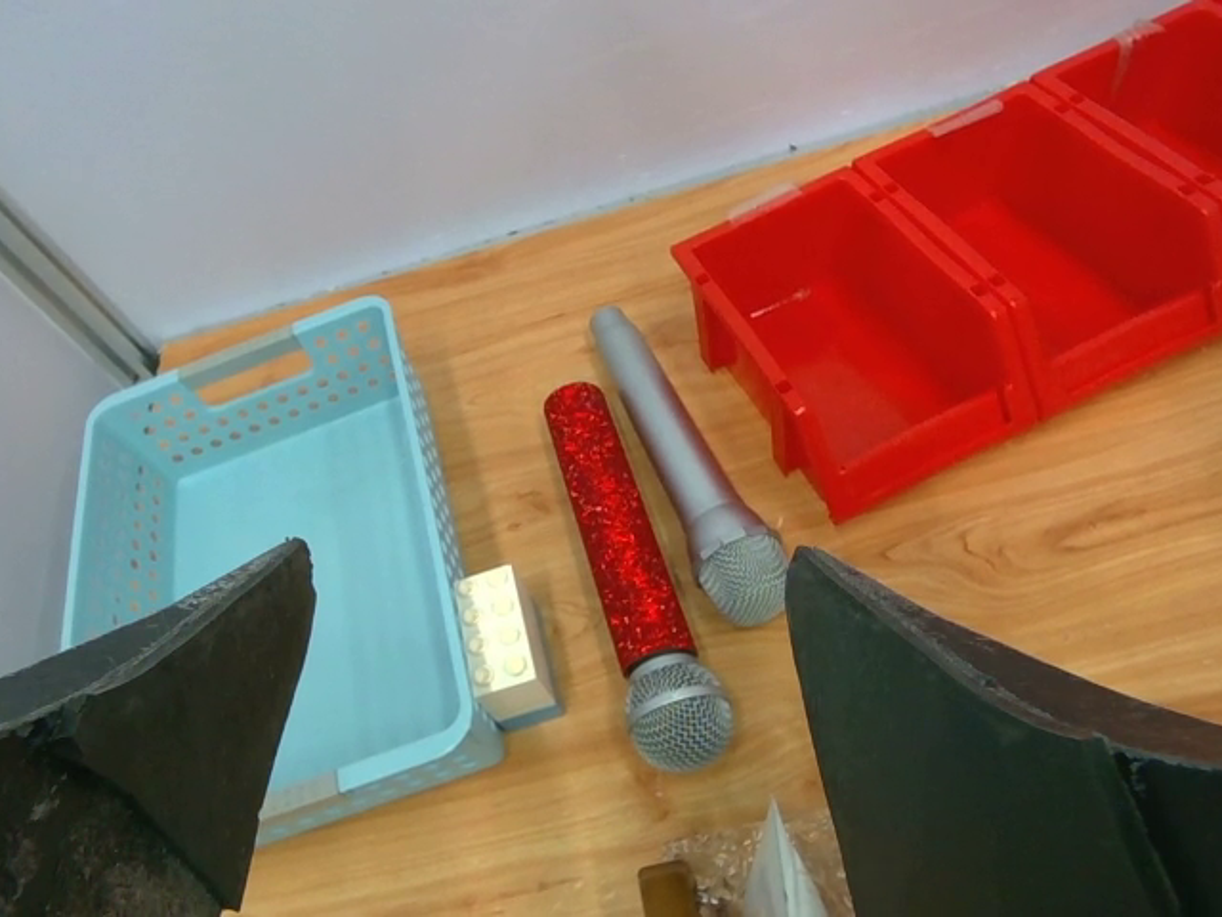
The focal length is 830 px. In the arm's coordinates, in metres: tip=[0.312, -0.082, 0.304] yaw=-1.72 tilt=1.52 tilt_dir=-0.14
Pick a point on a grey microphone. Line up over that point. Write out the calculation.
Grey microphone: pixel (736, 549)
Going straight down, the gripper lands at: (693, 835)
Offset right in the image: about 0.032 m
Offset up in the image: about 0.133 m
Image right, in the arm's axes = (cos(yaw), sin(yaw)) = (cos(-1.72), sin(-1.72)) = (-0.149, -0.989)
Image up, in the arm's axes = (-sin(yaw), cos(yaw)) = (0.989, -0.149)
Move = offset right * image right + offset up * image up = 0.032 * (-0.149, -0.989) + 0.133 * (0.989, -0.149) = (0.127, -0.051) m
New position = tip + move = (0.312, -0.082) + (0.127, -0.051) = (0.439, -0.133) m
Distance to move = sqrt(0.127^2 + (-0.051)^2) = 0.137 m
Lined up before moving (within 0.02 m)? 0.137 >= 0.02, so no
